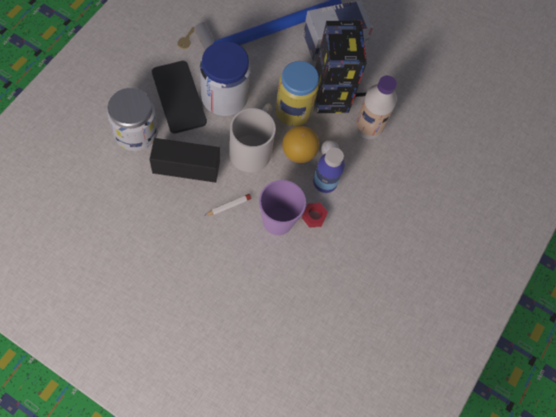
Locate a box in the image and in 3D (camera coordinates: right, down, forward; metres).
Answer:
[340,65], at (0.105, -0.241, 1.138)

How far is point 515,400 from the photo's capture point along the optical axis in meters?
1.921

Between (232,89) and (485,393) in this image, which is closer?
(232,89)

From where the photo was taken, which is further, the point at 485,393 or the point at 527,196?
the point at 485,393

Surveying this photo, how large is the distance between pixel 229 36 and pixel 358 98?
0.277 meters

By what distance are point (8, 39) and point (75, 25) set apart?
228mm

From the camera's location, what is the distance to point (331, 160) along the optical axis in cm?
112.9

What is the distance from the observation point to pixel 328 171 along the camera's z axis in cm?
114.9

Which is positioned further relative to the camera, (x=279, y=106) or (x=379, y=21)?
(x=379, y=21)

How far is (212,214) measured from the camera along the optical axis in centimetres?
118.3

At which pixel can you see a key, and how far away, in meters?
[185,40], 1.318 meters

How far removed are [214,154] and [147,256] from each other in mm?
212

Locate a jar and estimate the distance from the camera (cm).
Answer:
[297, 93], 116.0 cm

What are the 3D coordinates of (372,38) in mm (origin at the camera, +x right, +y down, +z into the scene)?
(190, -342, 1359)

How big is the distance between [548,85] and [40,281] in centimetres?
102.9

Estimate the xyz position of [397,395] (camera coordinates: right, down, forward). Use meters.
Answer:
(0.193, 0.304, 1.097)

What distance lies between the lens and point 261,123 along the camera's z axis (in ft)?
3.937

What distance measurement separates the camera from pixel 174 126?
1.239m

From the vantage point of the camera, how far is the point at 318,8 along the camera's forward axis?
1.286 meters

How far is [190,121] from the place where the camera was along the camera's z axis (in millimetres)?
1246

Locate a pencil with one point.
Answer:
(229, 204)
